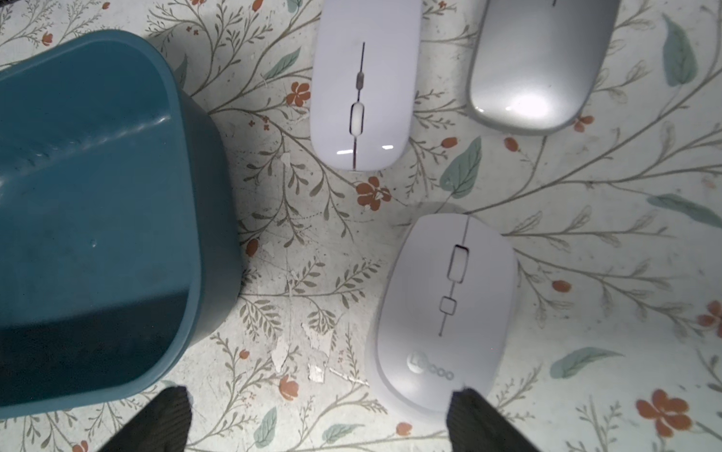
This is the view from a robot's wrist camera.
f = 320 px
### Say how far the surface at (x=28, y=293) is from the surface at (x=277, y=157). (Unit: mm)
About 209 millimetres apart.

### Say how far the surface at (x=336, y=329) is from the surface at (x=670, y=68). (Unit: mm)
About 212 millimetres apart.

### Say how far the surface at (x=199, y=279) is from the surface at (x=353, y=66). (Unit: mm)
About 128 millimetres apart.

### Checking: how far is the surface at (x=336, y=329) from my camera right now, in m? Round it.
The surface at (x=336, y=329) sits about 0.19 metres away.

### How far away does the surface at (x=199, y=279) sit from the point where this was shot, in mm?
Depth: 128 millimetres.

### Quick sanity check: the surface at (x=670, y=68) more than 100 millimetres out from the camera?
yes

